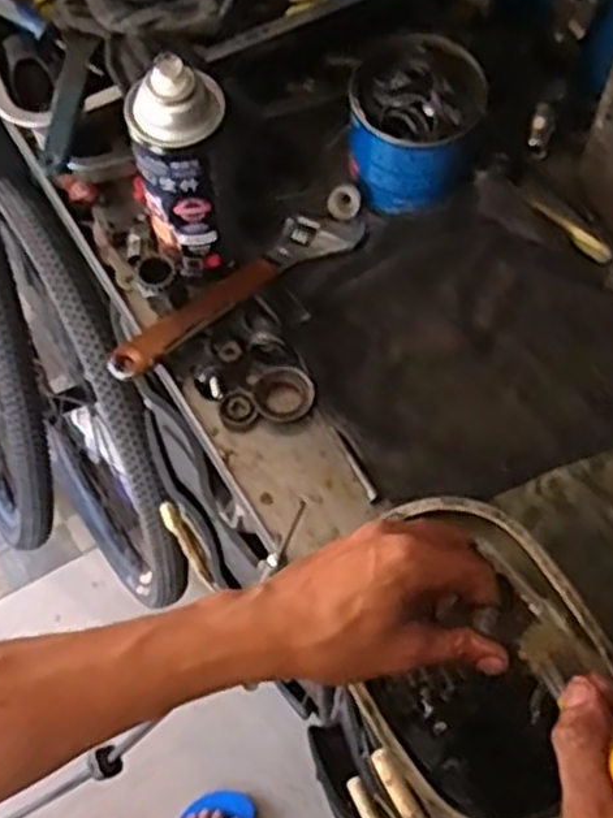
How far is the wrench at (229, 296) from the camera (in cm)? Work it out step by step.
Edges: (108, 366), (363, 216)
True size across the line of sight: about 22.5 cm
Apparent size = sqrt((363 - 108)^2 + (366 - 216)^2) = 296 px
Focal length: about 890 px
Distance from the camera = focal length * true size / apparent size = 890 * 22.5 / 296 = 67.7 cm
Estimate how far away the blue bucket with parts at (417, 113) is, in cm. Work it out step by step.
Edges: (414, 33), (414, 211)
True size across the line of sight: about 13.8 cm
Apparent size = 211 - 33 = 178 px
Distance from the camera = focal length * true size / apparent size = 890 * 13.8 / 178 = 69.0 cm
